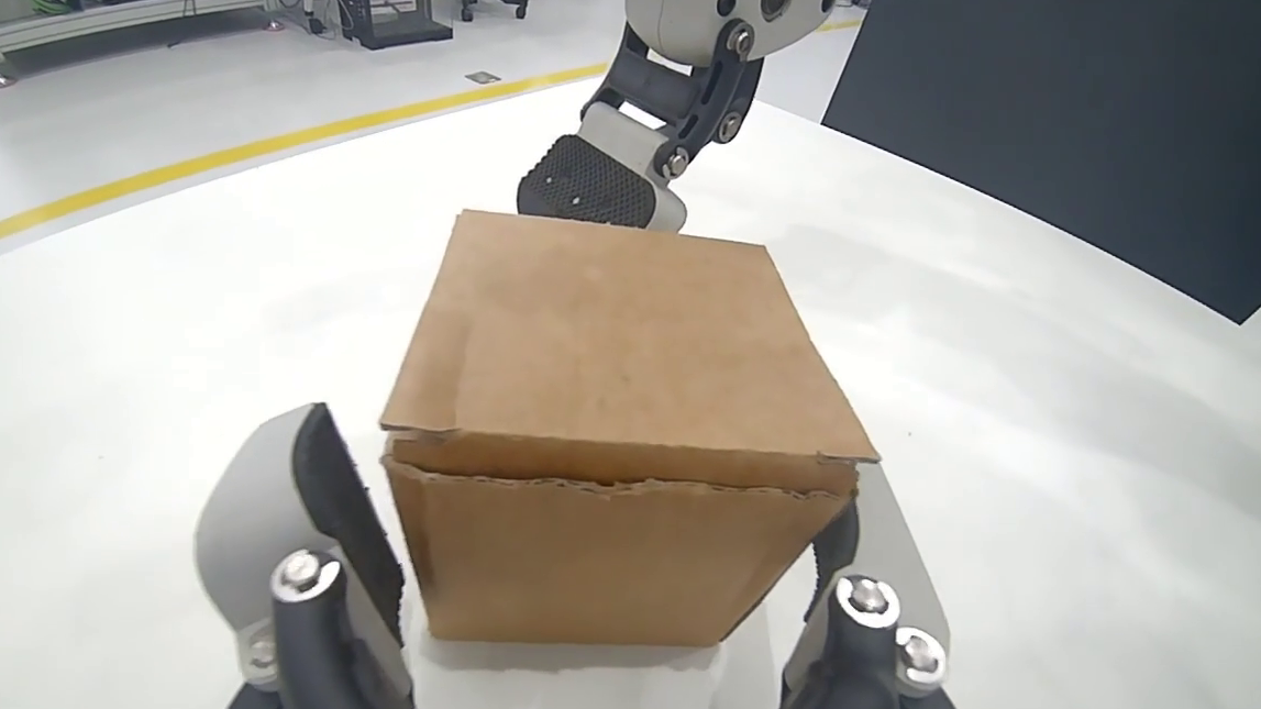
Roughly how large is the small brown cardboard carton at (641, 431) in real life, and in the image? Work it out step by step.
Physical span ≈ 8.3 cm
Endpoints: (382, 423), (867, 439)
Span in pixels = √((867 - 382)² + (439 - 423)²) = 485 px
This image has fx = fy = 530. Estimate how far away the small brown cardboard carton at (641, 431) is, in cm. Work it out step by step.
Distance from the camera = focal length · physical span / span in pixels = 530 · 8.3 / 485 = 9.1 cm
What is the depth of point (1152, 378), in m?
0.28
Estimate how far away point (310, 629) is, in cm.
7.2
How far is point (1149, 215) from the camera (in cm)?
70.9
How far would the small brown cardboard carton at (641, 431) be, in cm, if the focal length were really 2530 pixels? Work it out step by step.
Distance from the camera = focal length · physical span / span in pixels = 2530 · 8.3 / 485 = 43.3 cm
